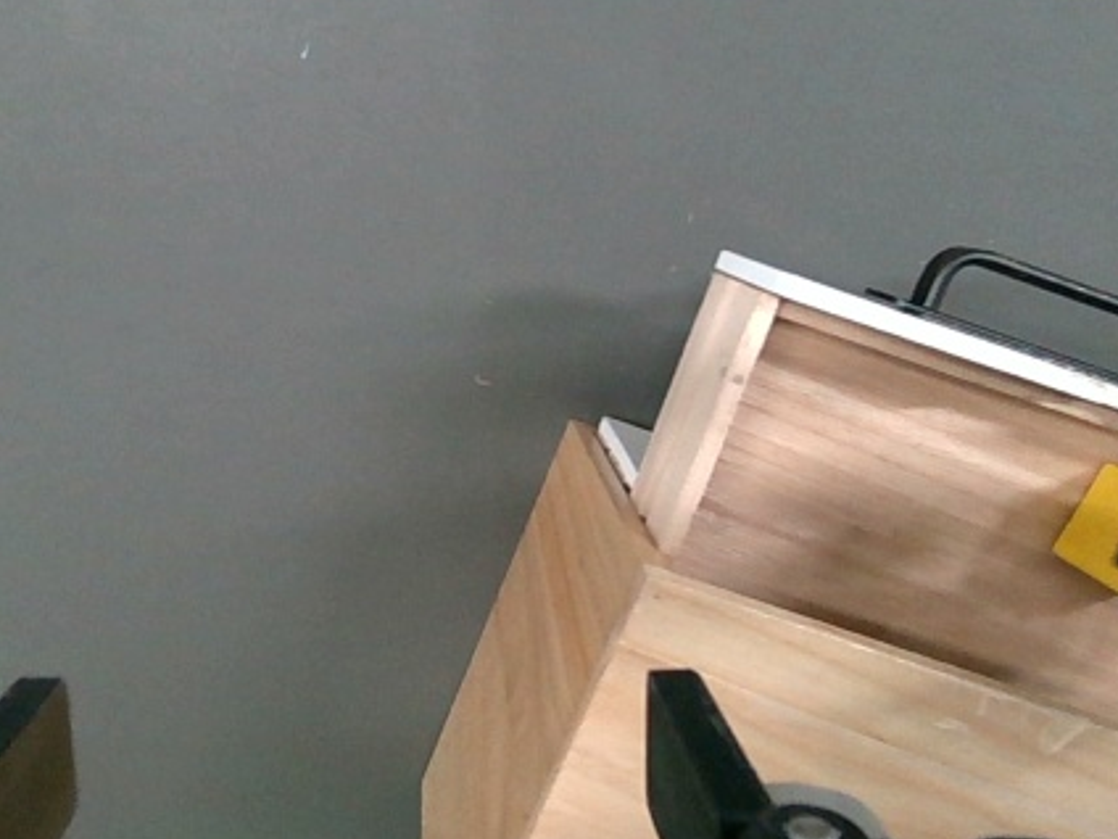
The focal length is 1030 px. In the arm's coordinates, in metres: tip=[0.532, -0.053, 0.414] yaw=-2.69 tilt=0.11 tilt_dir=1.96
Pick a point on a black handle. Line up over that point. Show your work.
Black handle: pixel (942, 267)
Spot straight below the gripper: (414, 318)
Gap right in the image ≈ 0.221 m
Gap up in the image ≈ 0.043 m
Image right, in the arm's axes = (cos(yaw), sin(yaw)) = (cos(-2.69), sin(-2.69)) = (-0.900, -0.436)
Image up, in the arm's axes = (-sin(yaw), cos(yaw)) = (0.436, -0.900)
Move = gap right × image right + gap up × image up = 0.221 × (-0.900, -0.436) + 0.043 × (0.436, -0.900) = (-0.180, -0.135) m
Goal = tip + move = (0.532, -0.053) + (-0.180, -0.135) = (0.352, -0.188) m
Length of the move = √((-0.180)² + (-0.135)²) = 0.225 m
Lined up before the move (within 0.02 m)? 0.225 ≥ 0.02, so no
